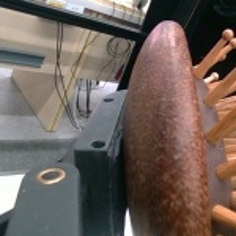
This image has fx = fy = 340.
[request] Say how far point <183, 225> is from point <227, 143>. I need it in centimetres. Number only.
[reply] 3.8
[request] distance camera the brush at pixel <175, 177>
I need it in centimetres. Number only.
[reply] 6.9
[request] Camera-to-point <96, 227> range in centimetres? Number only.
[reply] 8.4
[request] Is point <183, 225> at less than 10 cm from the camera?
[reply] yes
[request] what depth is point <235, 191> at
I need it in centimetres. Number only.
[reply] 8.7
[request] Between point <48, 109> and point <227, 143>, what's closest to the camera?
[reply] point <227, 143>
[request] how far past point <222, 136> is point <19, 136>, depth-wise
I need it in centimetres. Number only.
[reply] 160.9
